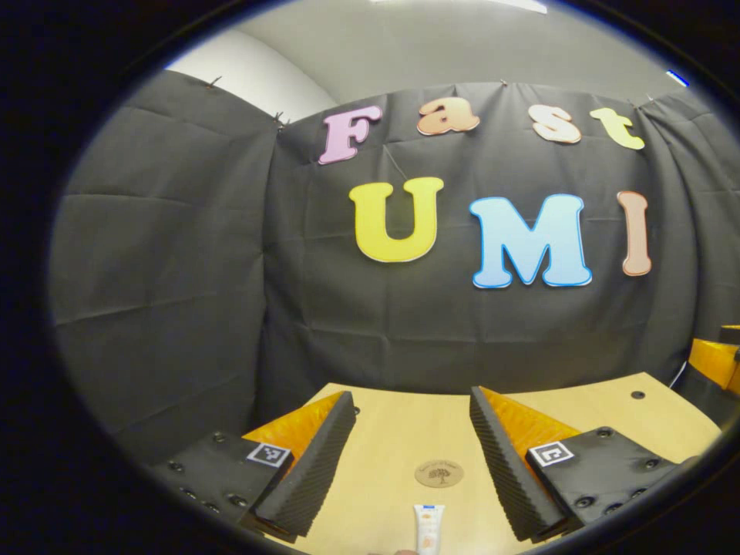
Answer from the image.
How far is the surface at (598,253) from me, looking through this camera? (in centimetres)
50.5 centimetres
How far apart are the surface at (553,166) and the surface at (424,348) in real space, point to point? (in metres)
0.849 metres
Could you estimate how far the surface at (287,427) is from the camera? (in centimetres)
9.6 centimetres
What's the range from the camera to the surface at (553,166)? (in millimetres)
577 millimetres
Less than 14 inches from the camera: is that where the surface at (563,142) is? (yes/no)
no
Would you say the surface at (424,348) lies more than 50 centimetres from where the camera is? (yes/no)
yes
